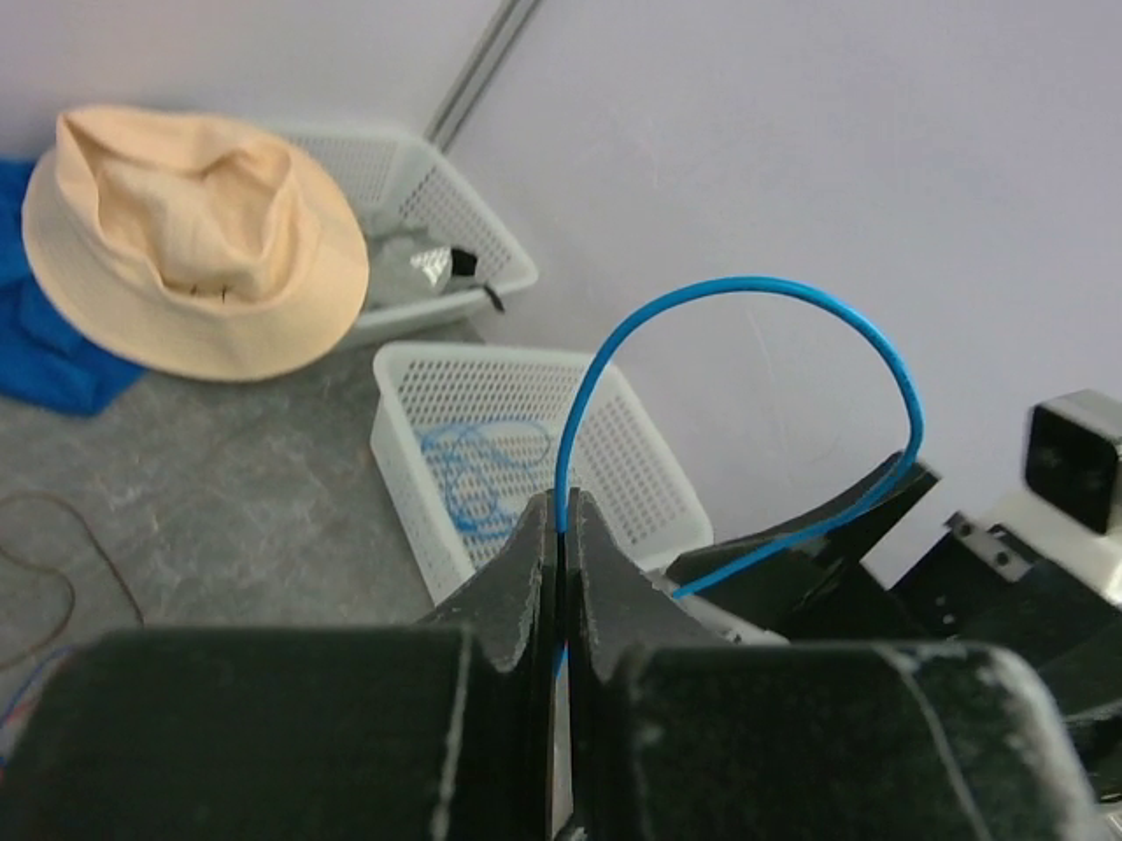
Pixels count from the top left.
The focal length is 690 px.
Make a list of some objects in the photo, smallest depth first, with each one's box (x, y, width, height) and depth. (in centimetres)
- blue cloth: [0, 159, 144, 256], 50.9 cm
- beige bucket hat: [23, 107, 345, 273], 51.8 cm
- white plastic basket: [370, 342, 344, 261], 76.5 cm
- white plastic basket: [279, 128, 259, 221], 89.1 cm

